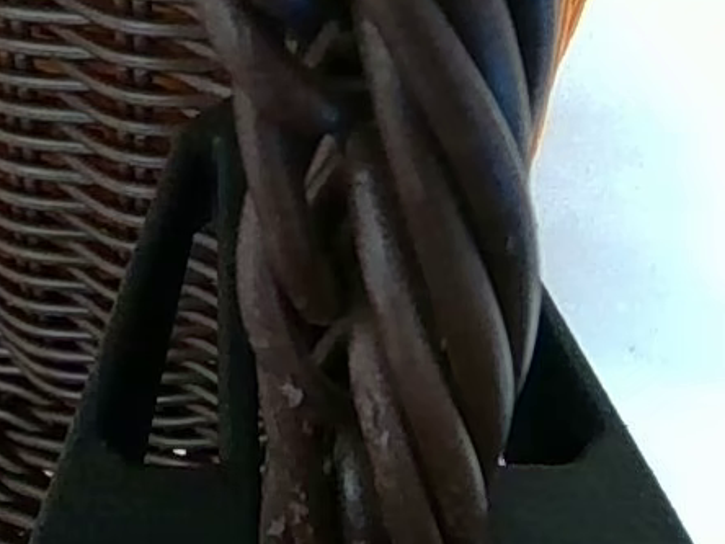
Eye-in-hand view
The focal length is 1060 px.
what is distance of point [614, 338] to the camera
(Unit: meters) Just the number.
0.281

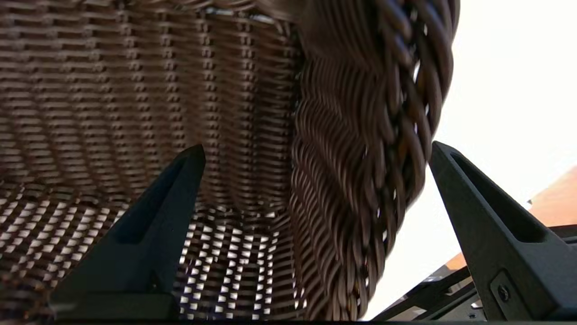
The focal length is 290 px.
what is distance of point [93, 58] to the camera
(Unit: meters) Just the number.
0.154

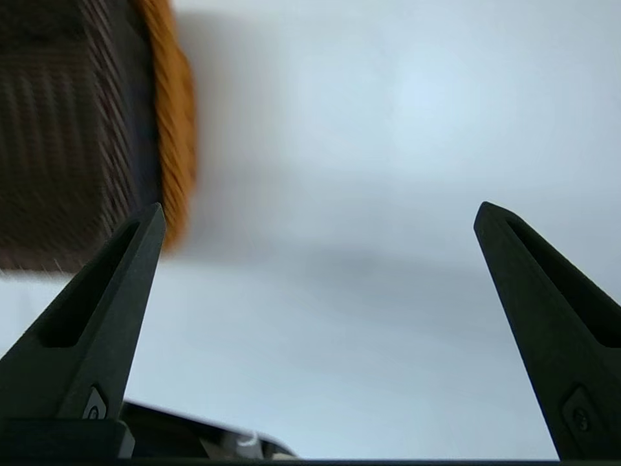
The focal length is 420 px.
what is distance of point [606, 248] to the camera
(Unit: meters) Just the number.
0.328

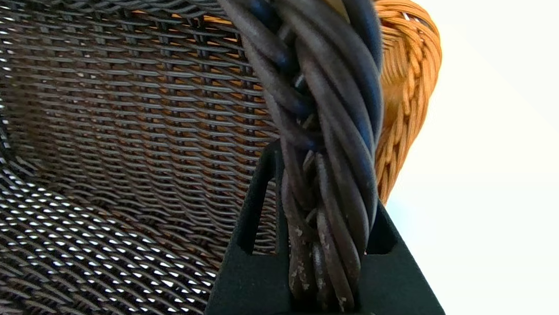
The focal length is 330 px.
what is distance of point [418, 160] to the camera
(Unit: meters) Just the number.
0.284

